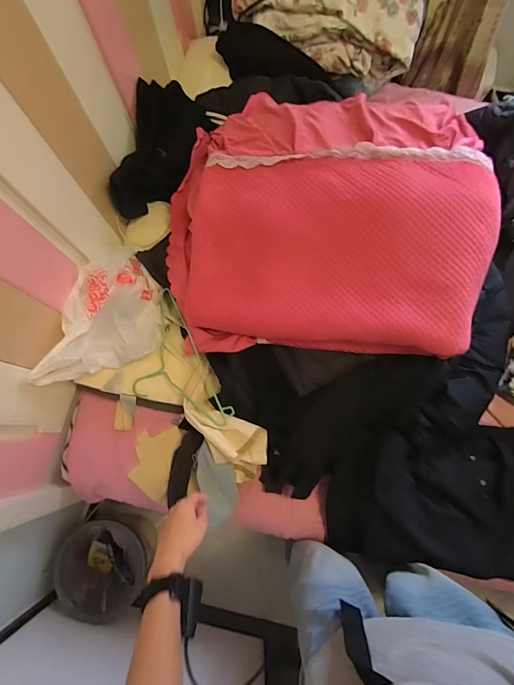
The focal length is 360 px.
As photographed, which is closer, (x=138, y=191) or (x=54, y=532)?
(x=138, y=191)

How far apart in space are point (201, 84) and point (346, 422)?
1.114 meters

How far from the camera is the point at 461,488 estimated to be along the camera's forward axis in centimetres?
85.6

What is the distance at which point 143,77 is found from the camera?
3.223 ft

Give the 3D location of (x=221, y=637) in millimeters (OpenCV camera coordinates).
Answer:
(-99, 828, 1008)

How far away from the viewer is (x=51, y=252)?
812mm

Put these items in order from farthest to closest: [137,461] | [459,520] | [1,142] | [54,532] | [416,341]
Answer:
1. [54,532]
2. [137,461]
3. [459,520]
4. [416,341]
5. [1,142]

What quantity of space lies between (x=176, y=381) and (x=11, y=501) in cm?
45.2

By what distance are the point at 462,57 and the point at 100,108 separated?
1.455 metres

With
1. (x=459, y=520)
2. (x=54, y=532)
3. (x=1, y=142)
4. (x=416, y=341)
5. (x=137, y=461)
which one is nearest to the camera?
(x=1, y=142)

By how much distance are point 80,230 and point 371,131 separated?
73.6cm

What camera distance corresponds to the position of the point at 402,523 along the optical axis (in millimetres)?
840

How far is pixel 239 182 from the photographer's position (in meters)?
0.838

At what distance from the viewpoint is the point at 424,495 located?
0.855m

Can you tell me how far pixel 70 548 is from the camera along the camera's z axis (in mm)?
1169

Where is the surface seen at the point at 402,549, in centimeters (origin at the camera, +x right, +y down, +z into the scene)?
(33.6, 47.9, 82.9)

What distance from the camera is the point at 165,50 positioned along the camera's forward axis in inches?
43.05

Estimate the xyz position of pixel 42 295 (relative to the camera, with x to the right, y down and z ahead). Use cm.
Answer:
(-50.0, -10.9, 84.1)

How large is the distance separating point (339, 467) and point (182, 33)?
1.460 metres

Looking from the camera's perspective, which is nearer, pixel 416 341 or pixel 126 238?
pixel 416 341

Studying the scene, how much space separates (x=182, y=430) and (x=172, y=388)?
12.7 centimetres

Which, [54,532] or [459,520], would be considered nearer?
[459,520]

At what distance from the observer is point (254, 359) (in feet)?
2.888
